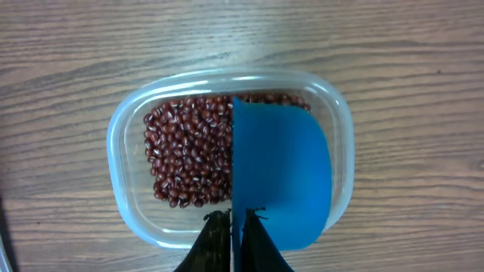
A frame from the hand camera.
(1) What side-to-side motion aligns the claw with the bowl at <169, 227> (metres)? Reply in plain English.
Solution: The horizontal offset in the image from the tool tip to the bowl at <169, 227> is 0.071 metres left.
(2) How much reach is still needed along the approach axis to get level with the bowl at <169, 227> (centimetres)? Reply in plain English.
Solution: Along where the gripper points, the separation between its tips and the bowl at <169, 227> is 11.2 centimetres.
